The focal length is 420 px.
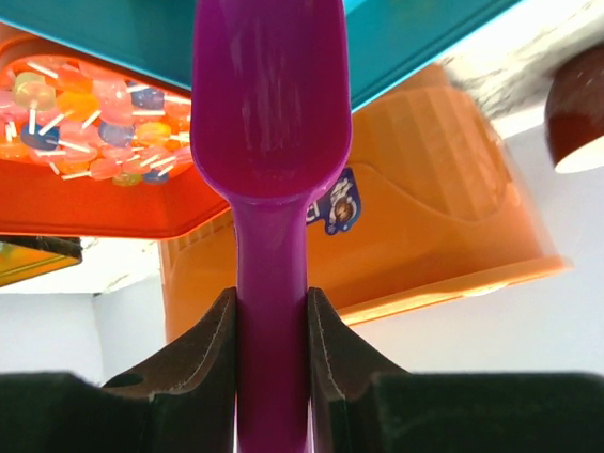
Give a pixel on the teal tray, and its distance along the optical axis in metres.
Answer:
[440,22], 0.203 metres

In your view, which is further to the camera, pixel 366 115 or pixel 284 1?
pixel 366 115

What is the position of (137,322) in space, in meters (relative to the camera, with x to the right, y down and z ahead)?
(-0.297, 0.173, 0.745)

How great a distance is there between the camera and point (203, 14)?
5.12 inches

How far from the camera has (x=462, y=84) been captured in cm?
35.9

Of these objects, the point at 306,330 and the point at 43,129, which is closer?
the point at 306,330

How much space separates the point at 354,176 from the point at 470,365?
34.0 cm

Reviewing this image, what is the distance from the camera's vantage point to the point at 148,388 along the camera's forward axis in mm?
64

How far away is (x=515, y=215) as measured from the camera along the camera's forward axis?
10.79 inches

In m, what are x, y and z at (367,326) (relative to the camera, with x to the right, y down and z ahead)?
(0.090, 0.138, 0.577)

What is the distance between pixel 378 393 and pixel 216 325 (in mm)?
74

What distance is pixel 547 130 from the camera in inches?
15.10

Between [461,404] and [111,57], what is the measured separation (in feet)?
0.55

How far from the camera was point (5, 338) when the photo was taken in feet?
2.07

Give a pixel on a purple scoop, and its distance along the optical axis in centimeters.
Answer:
[268,97], 12.8 centimeters

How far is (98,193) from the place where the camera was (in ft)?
1.08

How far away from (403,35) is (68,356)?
29.51 inches

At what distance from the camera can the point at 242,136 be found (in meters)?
0.13

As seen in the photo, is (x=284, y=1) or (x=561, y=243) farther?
(x=561, y=243)
